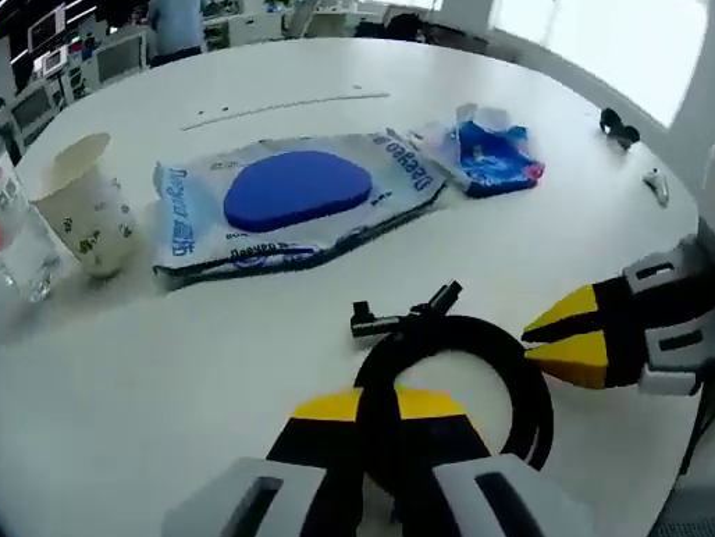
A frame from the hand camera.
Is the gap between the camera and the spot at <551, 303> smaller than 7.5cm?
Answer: No
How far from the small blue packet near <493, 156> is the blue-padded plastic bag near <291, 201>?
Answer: 21.7cm
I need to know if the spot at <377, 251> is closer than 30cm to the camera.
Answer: Yes
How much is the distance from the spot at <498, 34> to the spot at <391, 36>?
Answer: 95.0cm
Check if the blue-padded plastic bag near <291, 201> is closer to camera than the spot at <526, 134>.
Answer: Yes
